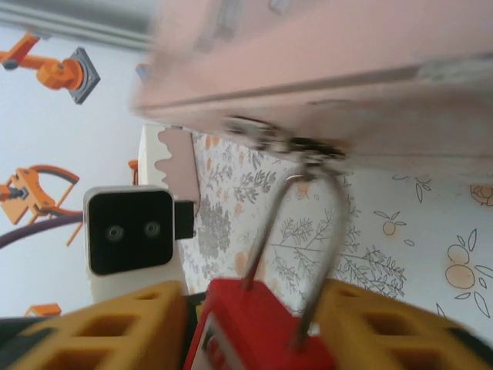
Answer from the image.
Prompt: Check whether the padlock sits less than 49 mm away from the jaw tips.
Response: yes

